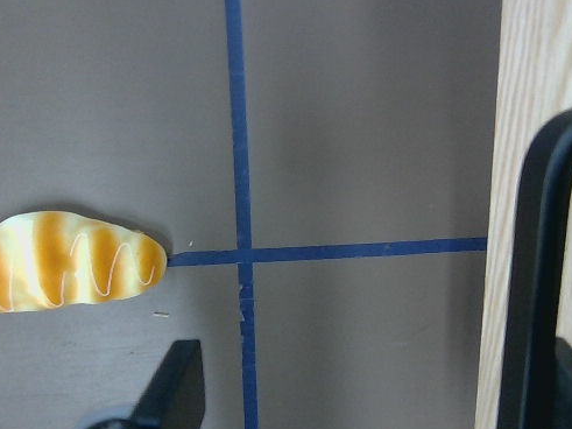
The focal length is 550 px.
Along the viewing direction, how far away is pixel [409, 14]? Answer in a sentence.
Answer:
Pixel [409, 14] appears at a camera distance of 36 cm.
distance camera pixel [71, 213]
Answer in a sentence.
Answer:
The picture puts pixel [71, 213] at a depth of 34 cm.
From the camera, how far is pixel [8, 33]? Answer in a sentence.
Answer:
Seen from the camera, pixel [8, 33] lies at a depth of 34 cm.
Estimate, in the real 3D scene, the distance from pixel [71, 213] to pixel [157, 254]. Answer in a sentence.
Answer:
The distance of pixel [71, 213] from pixel [157, 254] is about 6 cm.
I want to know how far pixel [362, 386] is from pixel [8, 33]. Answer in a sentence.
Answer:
Between pixel [362, 386] and pixel [8, 33], the distance is 33 cm.
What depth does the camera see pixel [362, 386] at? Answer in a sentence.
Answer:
Pixel [362, 386] appears at a camera distance of 40 cm.
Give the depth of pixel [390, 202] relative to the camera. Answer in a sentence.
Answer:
The range from the camera to pixel [390, 202] is 38 cm.
